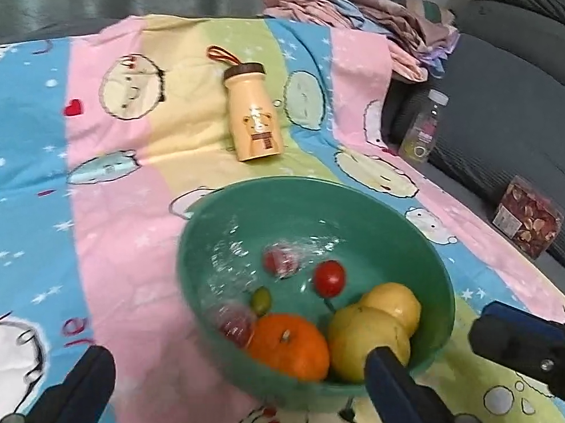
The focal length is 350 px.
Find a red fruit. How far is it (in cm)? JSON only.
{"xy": [329, 278], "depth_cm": 30.3}
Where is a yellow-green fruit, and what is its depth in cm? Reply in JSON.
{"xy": [368, 330], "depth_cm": 20.8}
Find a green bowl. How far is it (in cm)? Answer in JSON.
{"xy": [241, 219], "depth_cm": 30.6}
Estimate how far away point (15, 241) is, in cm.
32.7
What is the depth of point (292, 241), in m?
0.335
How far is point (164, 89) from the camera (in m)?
0.447
